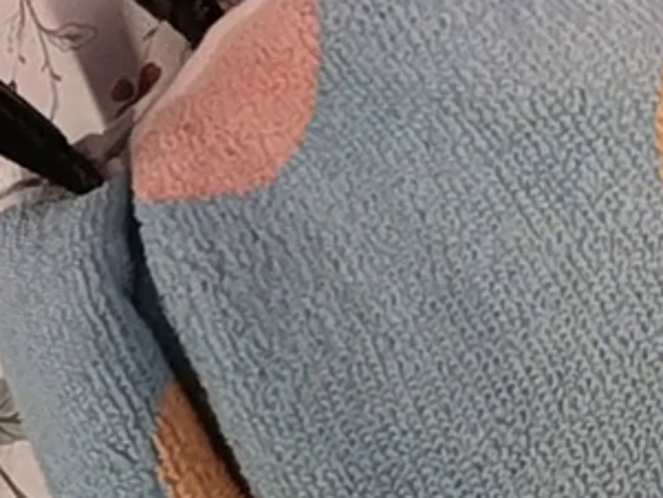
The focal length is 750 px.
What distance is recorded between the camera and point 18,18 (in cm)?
16.8

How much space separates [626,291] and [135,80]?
0.10 meters

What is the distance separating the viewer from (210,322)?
10.2 cm

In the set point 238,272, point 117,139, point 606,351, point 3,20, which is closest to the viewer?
point 606,351

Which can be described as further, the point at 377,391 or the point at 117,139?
the point at 117,139

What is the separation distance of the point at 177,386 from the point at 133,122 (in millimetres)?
57

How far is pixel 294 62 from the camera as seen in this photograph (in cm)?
10.5

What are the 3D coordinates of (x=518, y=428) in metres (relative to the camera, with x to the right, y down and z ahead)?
(0.022, 0.021, 0.083)

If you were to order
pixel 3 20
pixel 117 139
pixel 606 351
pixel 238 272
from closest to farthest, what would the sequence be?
pixel 606 351 → pixel 238 272 → pixel 117 139 → pixel 3 20

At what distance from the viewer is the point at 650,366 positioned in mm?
79

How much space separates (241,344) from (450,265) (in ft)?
0.10

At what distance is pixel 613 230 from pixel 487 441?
0.095ft

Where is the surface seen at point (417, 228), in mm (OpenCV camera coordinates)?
(11, -3, 95)

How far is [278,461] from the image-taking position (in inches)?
3.65

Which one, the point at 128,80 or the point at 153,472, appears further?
the point at 128,80

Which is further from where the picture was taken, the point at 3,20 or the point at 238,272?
the point at 3,20

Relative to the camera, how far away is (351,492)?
88 mm

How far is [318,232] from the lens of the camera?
10.1 centimetres

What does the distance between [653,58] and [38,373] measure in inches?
3.90

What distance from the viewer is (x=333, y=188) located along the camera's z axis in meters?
0.10

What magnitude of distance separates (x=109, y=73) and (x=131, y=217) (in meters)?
0.05

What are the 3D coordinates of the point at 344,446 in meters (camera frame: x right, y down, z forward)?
(0.002, 0.024, 0.090)

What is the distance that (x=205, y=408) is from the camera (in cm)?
10.0
